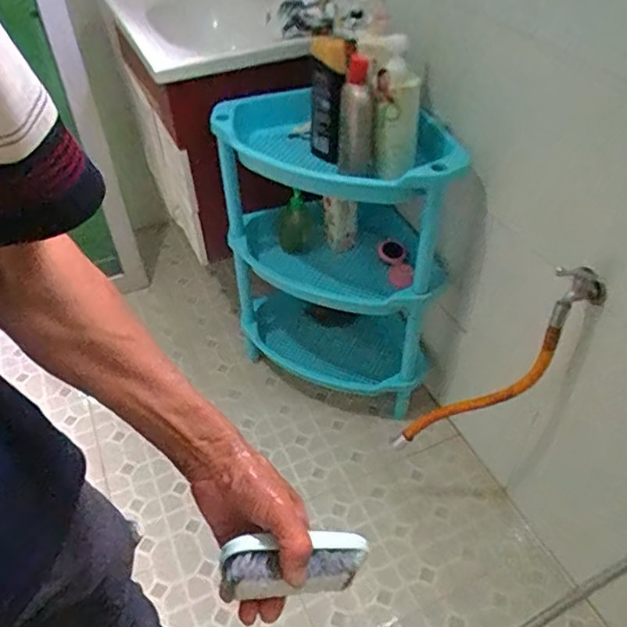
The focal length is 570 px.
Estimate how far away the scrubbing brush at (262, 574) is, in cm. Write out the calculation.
Opposite edges: (219, 566), (369, 551)
True span across the line of sight ~ 12.0 cm
Span in pixels = sqrt((369 - 219)**2 + (566 - 551)**2) = 151 px
Depth = focal length * true span / span in pixels = 570 * 12.0 / 151 = 45.3 cm
